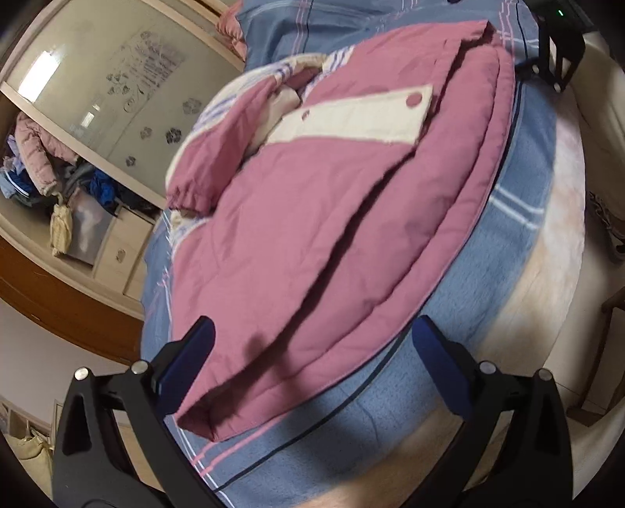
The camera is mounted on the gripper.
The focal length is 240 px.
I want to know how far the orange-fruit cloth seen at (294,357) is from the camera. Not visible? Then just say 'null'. null
How far do you reckon the spot at pixel (354,364) is from the sleeve seen at (211,156)? Not visible? Then just say 'null'. 0.318 metres
Give the pixel coordinates of a cream button placket. Not visible? Then just say 'null'. (352,117)
